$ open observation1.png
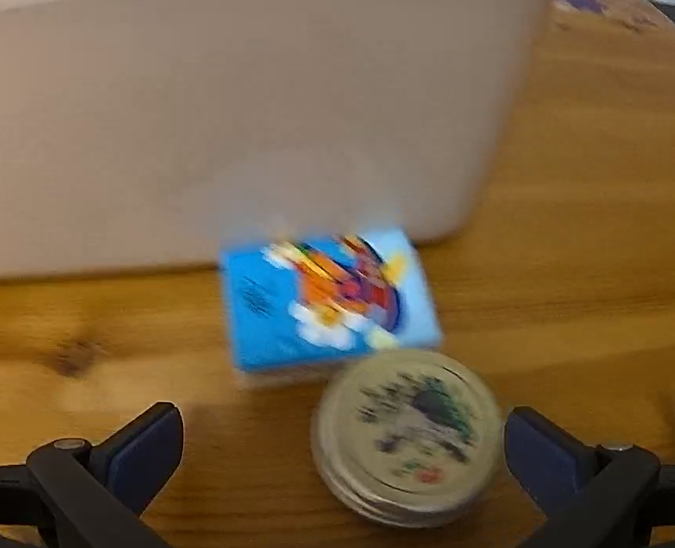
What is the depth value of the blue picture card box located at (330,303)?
Roughly 18.9 centimetres
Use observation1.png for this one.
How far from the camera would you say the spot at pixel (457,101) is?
Roughly 16.7 centimetres
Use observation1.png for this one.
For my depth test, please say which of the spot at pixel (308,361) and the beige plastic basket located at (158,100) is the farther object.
The spot at pixel (308,361)
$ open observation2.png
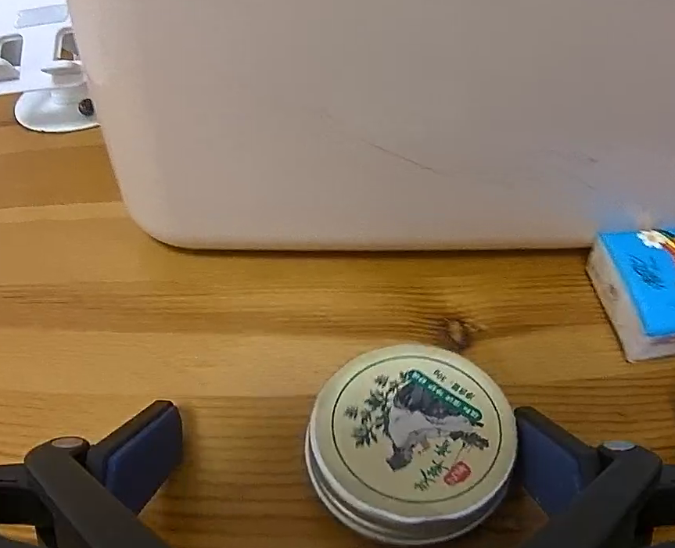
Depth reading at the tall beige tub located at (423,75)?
Roughly 15.0 centimetres
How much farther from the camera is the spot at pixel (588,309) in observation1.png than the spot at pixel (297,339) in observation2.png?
3.5 centimetres
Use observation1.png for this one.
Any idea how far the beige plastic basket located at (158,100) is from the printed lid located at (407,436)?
Roughly 11.3 centimetres
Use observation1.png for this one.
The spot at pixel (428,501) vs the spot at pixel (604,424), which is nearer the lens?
The spot at pixel (428,501)
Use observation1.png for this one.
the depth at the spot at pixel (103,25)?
Roughly 12.2 centimetres
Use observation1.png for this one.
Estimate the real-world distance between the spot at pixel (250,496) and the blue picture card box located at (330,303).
Roughly 6.6 centimetres
